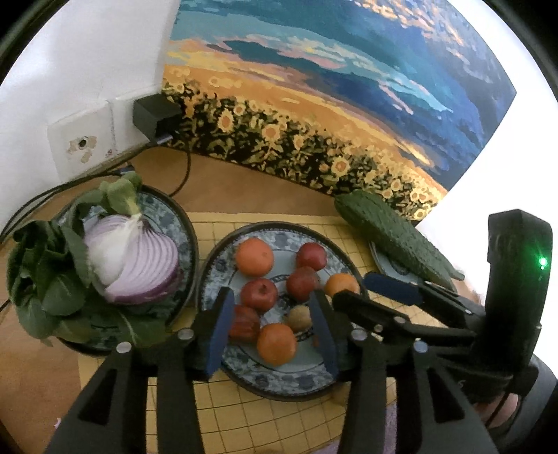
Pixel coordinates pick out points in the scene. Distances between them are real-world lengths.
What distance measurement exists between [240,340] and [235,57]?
0.942 feet

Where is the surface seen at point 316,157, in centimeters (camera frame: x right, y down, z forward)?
(6.7, -11.4, 28.1)

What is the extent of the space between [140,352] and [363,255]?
27.6 centimetres

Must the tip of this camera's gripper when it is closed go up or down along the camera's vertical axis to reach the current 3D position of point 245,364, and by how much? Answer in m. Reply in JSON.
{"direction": "down", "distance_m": 0.065}

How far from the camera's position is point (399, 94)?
0.609 feet

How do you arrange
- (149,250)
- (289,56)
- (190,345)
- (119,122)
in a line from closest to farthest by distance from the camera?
(190,345)
(149,250)
(289,56)
(119,122)

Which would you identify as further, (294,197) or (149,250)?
(294,197)

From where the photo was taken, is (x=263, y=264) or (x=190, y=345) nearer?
(x=190, y=345)

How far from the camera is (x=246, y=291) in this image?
0.542 feet

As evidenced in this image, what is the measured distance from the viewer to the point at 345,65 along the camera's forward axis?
0.573 feet

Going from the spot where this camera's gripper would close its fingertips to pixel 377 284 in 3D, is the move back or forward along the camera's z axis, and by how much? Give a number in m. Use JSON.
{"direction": "forward", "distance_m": 0.042}

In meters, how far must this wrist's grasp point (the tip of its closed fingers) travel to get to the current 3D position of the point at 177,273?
0.06

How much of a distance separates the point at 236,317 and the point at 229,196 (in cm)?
16.5

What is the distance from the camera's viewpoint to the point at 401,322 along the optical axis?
0.10 metres

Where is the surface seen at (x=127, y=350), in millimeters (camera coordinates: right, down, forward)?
(-55, 43, 60)

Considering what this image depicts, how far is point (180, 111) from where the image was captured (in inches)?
8.23

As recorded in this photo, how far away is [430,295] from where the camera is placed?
133 mm

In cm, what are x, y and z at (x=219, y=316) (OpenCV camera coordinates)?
(-2.2, 3.5, 8.9)

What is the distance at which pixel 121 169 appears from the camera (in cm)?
21.9

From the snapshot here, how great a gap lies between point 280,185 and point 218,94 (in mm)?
158

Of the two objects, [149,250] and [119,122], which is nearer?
[149,250]

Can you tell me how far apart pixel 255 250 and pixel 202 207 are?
0.328 ft

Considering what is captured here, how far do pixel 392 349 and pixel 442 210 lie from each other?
39.0 cm

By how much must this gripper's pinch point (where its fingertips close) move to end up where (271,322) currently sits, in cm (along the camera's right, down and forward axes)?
(0.2, 4.0, 4.9)

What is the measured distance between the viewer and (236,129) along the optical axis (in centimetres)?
25.8

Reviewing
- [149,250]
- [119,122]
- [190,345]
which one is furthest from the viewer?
[119,122]

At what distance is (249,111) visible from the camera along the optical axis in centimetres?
23.7
